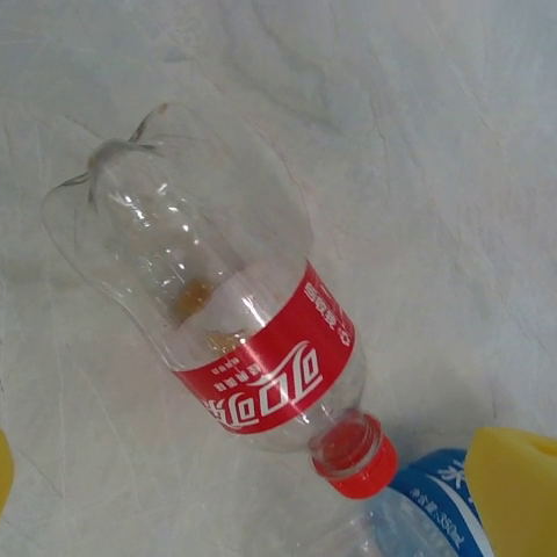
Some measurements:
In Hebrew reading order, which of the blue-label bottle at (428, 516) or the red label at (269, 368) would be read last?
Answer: the red label
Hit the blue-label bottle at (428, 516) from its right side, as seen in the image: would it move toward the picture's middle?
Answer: yes
